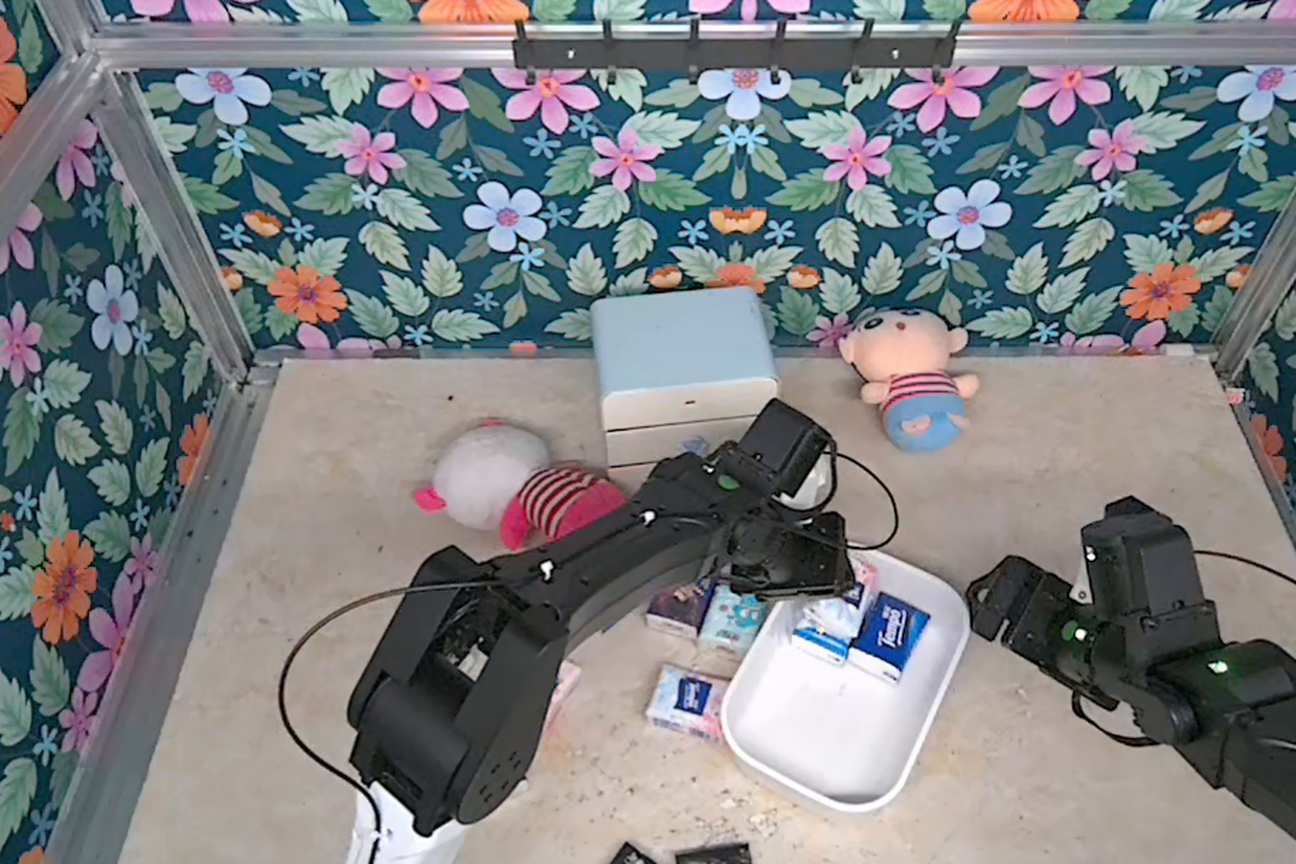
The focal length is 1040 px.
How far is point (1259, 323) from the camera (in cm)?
120.1
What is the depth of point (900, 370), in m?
1.130
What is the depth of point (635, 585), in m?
0.642
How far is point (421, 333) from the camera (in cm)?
124.8
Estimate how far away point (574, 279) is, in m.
1.185
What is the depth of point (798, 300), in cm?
120.9
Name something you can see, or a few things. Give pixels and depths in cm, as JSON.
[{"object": "black hook rail", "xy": [608, 54], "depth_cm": 93.9}]
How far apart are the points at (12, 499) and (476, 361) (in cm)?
50.8
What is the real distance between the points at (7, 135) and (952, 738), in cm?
95.7
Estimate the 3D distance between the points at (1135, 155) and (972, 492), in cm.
38.3
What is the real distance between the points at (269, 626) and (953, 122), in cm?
83.9
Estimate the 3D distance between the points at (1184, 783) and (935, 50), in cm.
68.2
